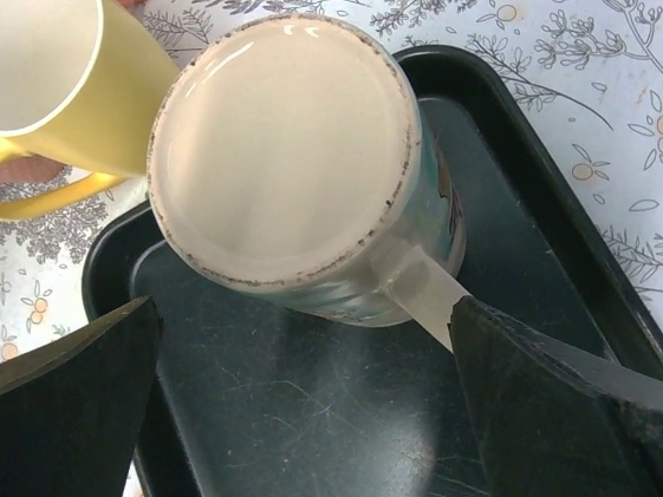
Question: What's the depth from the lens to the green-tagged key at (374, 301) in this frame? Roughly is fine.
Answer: Not found.

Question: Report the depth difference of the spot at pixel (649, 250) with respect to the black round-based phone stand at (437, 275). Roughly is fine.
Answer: Not in this picture.

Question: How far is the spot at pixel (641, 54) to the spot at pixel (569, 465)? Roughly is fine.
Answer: 226 mm.

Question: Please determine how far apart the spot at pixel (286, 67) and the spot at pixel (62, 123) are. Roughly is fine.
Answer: 123 mm.

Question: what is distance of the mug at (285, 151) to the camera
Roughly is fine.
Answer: 126 mm.

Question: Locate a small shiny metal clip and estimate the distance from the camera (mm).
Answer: No small shiny metal clip in this image.

